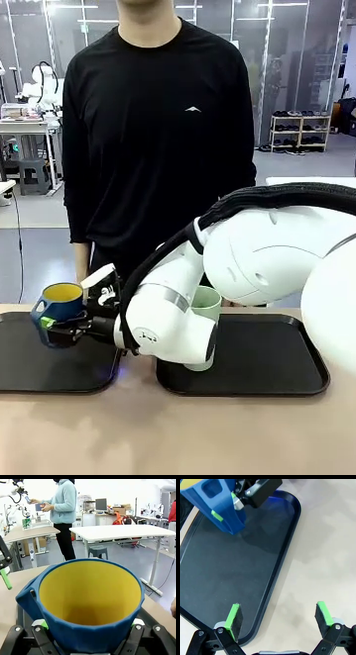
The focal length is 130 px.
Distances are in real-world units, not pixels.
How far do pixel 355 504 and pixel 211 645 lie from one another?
368 millimetres

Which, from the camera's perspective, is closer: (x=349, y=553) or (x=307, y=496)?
(x=349, y=553)

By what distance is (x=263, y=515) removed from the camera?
27.6cm

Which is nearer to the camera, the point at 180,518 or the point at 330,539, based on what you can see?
the point at 330,539

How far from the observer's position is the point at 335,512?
9.80 inches

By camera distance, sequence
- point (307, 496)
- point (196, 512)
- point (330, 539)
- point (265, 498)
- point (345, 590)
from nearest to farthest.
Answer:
point (265, 498), point (345, 590), point (330, 539), point (307, 496), point (196, 512)

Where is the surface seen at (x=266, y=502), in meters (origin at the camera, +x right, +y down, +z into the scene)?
(-0.005, -0.148, 0.283)

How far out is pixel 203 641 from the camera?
0.275 feet

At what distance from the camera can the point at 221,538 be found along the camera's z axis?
0.284 m

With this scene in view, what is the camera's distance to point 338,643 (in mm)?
85

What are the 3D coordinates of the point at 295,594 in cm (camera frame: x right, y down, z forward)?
(4.9, 4.8, 22.8)

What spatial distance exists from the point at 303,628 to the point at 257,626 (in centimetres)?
8.2

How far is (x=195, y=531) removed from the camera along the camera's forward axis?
1.016 feet

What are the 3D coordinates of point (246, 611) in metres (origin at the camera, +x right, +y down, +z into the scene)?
(-0.040, 0.082, 0.234)

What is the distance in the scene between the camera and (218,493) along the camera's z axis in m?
0.127

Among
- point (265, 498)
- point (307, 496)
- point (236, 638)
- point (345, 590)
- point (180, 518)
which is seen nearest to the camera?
point (236, 638)

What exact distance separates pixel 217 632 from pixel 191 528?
1.024 feet

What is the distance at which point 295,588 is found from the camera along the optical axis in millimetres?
230

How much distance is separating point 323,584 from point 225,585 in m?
0.187

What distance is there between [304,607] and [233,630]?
148mm

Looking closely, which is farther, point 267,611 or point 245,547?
point 245,547

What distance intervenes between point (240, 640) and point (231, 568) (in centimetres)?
14.1

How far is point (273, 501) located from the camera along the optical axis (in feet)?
0.921
